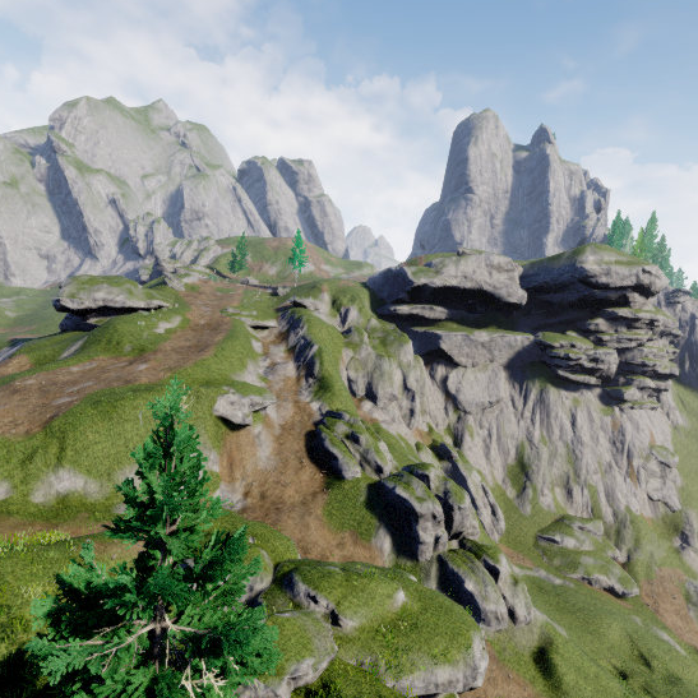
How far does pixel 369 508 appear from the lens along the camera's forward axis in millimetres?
32841

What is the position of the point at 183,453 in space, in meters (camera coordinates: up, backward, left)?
(-2.11, -8.43, 3.34)

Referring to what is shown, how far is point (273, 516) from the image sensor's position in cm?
3170

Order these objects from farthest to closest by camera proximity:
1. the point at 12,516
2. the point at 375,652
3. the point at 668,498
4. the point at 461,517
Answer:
1. the point at 668,498
2. the point at 461,517
3. the point at 12,516
4. the point at 375,652

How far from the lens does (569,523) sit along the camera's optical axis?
54911 millimetres

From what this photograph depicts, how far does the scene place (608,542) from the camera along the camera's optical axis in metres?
54.0

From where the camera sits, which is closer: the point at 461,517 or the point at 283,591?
the point at 283,591

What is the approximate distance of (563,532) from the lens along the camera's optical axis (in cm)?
5376

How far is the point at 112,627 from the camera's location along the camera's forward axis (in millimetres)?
7733

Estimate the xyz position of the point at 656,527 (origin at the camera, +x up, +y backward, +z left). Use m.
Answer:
(-26.23, -59.17, -45.27)

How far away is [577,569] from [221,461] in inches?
1761

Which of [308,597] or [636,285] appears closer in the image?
[308,597]

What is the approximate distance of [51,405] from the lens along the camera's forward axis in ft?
107

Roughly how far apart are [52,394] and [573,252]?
237 ft

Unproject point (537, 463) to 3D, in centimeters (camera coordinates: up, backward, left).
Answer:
(-1719, -6075, -2840)

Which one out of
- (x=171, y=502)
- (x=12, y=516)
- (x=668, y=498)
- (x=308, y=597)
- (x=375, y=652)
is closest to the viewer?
(x=171, y=502)

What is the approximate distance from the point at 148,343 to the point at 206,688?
41.1 meters

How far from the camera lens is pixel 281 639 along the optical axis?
612 inches

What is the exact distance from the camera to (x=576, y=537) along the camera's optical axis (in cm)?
5325

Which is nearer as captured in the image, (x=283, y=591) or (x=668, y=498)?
(x=283, y=591)

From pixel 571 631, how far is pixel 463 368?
119 feet

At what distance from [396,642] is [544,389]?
183 ft

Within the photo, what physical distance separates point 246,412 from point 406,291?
39143 mm
